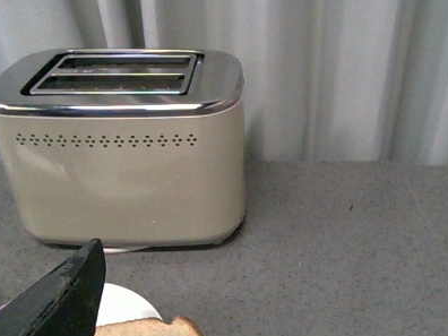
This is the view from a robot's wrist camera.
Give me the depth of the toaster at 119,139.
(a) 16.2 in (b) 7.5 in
(a) 16.2 in
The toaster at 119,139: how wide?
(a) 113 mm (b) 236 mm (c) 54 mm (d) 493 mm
(b) 236 mm
